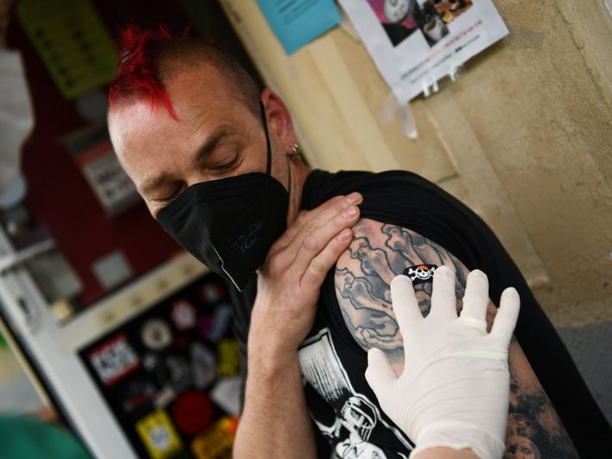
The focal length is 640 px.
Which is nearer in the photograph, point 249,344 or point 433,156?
point 249,344

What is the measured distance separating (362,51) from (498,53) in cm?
51

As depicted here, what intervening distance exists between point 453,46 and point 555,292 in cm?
83

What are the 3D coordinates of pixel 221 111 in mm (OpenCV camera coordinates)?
(-205, -287, 1547)

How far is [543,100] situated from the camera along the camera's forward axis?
1691mm

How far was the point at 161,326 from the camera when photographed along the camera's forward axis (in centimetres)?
355

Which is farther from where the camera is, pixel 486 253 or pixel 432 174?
pixel 432 174

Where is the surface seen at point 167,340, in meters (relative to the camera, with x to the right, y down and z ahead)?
(-0.77, 0.62, 3.56)

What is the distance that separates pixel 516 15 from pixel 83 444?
3058 mm

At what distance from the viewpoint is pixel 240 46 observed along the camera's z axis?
2.76m

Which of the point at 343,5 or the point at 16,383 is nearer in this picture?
the point at 343,5

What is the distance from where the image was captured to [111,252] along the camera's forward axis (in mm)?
3759

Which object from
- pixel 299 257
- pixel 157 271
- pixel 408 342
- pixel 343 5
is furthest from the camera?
pixel 157 271

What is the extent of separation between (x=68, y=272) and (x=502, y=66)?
2.79m

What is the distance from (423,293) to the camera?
130 cm

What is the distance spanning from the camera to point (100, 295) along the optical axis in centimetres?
360

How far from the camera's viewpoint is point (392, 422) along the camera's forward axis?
1414 mm

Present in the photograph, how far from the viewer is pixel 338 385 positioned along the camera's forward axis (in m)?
1.49

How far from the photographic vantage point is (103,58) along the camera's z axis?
12.2 ft

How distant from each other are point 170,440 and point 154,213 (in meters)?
2.27

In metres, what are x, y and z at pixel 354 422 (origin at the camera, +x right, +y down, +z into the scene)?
(0.11, 0.45, 1.48)

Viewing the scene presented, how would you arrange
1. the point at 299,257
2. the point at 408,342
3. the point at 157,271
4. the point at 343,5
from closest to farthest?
the point at 408,342 → the point at 299,257 → the point at 343,5 → the point at 157,271

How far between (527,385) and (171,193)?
932mm
